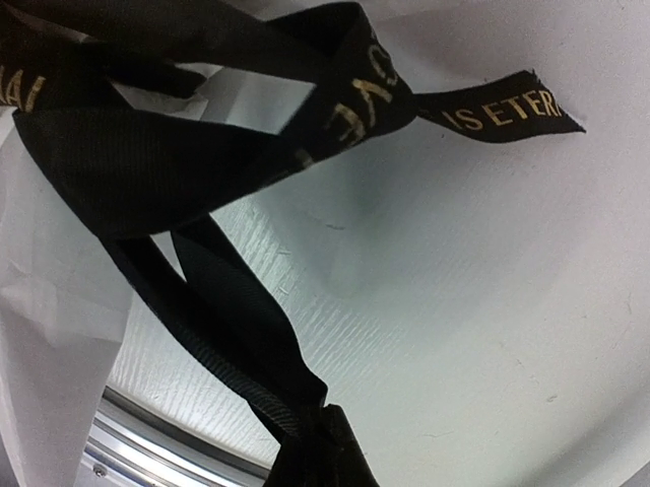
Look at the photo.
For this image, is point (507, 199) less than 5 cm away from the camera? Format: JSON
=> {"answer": false}
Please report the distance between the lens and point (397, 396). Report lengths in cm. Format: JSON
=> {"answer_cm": 15.0}
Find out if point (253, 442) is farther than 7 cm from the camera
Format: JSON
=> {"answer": true}
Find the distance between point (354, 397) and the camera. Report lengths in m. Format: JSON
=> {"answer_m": 0.151}
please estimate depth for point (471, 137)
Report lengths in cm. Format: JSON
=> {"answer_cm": 10.7}
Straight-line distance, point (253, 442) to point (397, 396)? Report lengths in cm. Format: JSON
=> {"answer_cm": 8.5}
